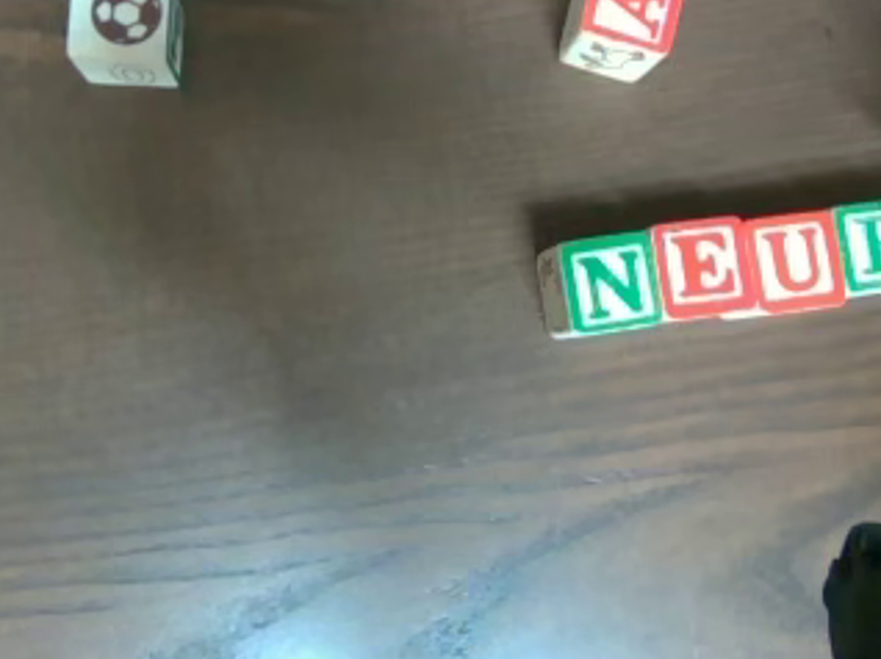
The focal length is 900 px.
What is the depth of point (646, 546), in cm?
29.7
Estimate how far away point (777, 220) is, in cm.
28.1
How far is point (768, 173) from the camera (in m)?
0.316
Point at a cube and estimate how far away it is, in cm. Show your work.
Location: (123, 34)
Opposite edges: (71, 23), (184, 29)
Size in pixels = sqrt((184 - 71)^2 + (29 - 23)^2) = 113 px
Real size: about 3.4 cm
Distance from the camera = focal length * real size / size in pixels = 900 * 3.4 / 113 = 27.1 cm
